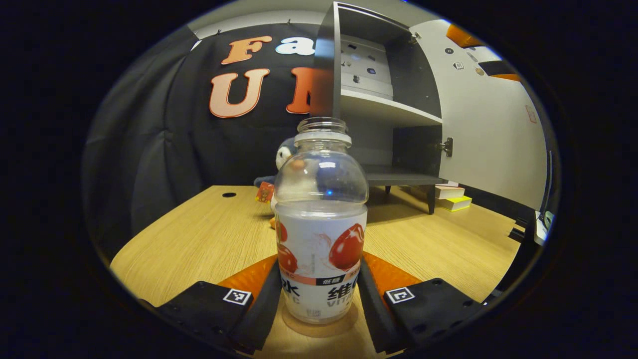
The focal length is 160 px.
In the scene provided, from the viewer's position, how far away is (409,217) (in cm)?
41.0

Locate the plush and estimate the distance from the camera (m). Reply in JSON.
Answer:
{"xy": [285, 152], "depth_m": 0.326}

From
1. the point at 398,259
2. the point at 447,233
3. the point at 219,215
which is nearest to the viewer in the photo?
the point at 398,259

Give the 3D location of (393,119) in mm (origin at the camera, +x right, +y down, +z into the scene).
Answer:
(242, -224, 430)

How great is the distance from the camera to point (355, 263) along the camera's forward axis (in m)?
0.09

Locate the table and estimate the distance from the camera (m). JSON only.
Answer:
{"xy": [199, 234], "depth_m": 0.273}

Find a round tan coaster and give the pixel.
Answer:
(344, 326)

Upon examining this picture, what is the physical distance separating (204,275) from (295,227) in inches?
9.27

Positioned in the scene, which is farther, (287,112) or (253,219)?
(287,112)

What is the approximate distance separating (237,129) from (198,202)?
16.17 inches

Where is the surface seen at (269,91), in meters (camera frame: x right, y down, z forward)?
(-0.223, -0.484, 0.618)

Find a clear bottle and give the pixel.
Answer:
(322, 224)

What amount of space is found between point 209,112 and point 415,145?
932mm

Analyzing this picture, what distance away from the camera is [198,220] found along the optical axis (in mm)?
331

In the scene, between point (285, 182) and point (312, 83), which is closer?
point (285, 182)

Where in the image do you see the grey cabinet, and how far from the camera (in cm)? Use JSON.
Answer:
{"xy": [384, 107], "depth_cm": 32.5}

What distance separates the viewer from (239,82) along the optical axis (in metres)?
0.58

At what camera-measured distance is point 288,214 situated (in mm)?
88

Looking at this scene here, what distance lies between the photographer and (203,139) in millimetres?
628

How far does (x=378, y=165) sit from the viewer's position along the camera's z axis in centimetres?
55.9

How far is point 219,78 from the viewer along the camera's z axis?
0.54 metres

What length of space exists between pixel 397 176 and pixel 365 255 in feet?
1.07
